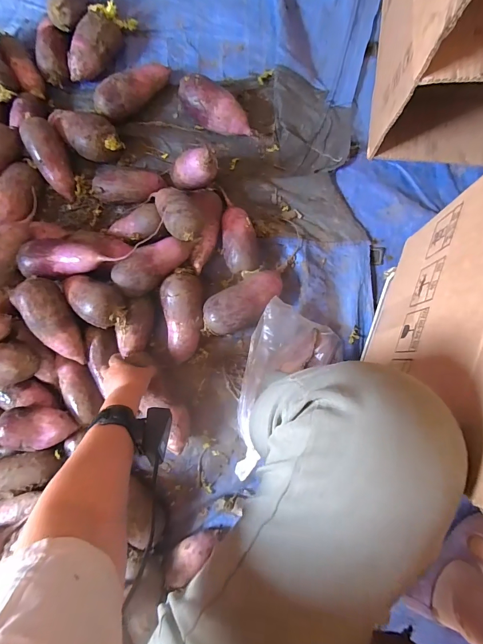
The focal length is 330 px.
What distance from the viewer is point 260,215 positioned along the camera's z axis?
2.215ft

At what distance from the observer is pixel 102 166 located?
2.295 feet

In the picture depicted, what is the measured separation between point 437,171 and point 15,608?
0.824m

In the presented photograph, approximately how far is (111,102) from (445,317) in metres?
0.707

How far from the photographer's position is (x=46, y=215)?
710 millimetres

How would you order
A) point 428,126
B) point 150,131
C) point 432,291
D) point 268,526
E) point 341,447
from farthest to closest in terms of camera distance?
point 150,131
point 428,126
point 432,291
point 268,526
point 341,447

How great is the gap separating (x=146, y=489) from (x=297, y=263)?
1.656ft

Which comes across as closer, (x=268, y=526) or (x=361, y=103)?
(x=268, y=526)

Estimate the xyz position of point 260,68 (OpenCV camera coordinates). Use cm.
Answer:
(3.9, -53.2, 70.3)

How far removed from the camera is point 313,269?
0.661 metres

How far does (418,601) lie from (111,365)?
1.997 feet

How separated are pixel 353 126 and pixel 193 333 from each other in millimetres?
525

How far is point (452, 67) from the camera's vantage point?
1.247 feet

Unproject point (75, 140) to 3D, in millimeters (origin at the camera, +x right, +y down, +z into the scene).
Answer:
(-323, -353, 650)

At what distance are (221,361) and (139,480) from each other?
0.257m

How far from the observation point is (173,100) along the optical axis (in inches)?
28.56

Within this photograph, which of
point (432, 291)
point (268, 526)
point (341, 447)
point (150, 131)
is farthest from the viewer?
point (150, 131)

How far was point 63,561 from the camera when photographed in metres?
0.221

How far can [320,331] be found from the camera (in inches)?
24.62

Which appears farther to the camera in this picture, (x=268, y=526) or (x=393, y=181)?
(x=393, y=181)

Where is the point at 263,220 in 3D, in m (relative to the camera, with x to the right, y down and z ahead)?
(0.044, -0.205, 0.675)

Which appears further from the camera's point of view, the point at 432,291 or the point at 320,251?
the point at 320,251

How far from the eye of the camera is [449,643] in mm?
577
